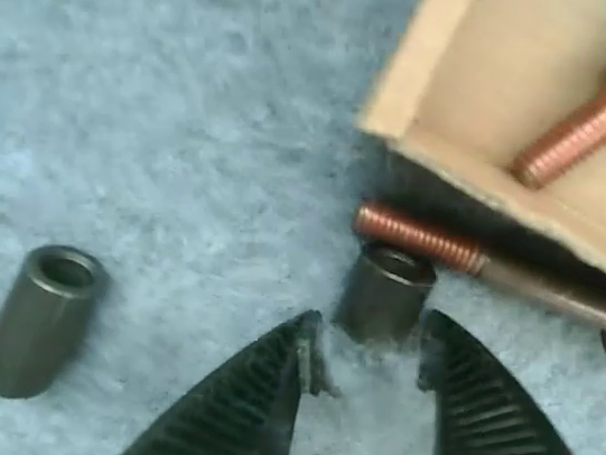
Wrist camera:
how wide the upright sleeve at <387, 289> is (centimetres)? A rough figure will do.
2 centimetres.
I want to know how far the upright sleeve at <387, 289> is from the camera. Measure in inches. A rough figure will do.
4 inches.
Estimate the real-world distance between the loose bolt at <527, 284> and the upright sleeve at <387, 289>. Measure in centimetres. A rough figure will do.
3 centimetres.
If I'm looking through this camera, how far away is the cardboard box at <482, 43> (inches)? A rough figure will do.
4 inches.
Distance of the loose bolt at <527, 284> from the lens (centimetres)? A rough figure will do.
11 centimetres.
